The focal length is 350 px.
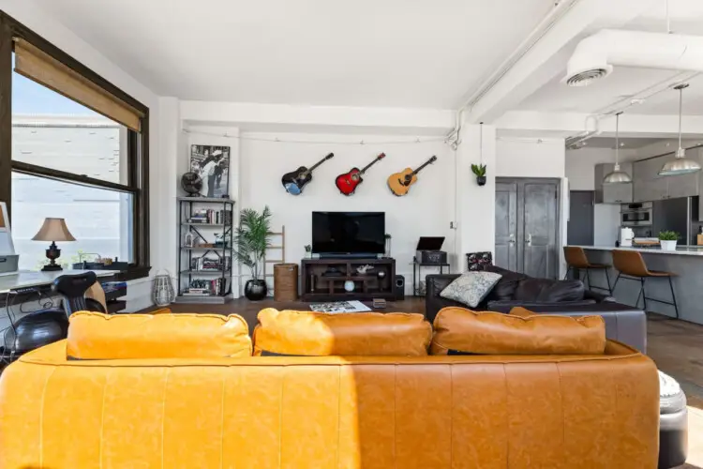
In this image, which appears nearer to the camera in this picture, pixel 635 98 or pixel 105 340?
pixel 105 340

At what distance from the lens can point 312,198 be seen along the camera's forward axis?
18.6 ft

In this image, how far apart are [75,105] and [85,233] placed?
4.43ft

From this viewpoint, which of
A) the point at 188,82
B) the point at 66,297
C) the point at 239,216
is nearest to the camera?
the point at 66,297

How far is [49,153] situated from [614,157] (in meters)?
9.19

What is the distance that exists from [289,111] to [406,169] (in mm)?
2046

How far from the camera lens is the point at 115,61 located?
3.93 metres

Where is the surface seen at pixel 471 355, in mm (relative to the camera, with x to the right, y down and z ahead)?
(399, 405, 1158)

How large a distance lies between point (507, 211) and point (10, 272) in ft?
20.0

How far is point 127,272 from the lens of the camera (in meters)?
4.23

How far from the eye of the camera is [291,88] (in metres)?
4.50

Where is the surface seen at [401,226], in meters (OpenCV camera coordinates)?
(0.83, -0.13, 5.78)

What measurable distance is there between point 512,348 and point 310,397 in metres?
0.70

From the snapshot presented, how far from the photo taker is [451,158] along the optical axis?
5648mm

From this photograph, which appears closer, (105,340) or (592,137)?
(105,340)

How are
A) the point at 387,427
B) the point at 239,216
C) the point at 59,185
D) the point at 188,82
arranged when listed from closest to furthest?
the point at 387,427
the point at 59,185
the point at 188,82
the point at 239,216

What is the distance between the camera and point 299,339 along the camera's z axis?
1178mm

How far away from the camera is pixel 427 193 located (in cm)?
581

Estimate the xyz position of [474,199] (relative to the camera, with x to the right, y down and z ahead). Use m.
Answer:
(1.85, -0.53, 5.21)

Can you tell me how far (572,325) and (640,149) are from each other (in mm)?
7937

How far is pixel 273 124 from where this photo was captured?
515 centimetres

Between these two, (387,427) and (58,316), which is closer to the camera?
(387,427)

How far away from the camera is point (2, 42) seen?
270cm
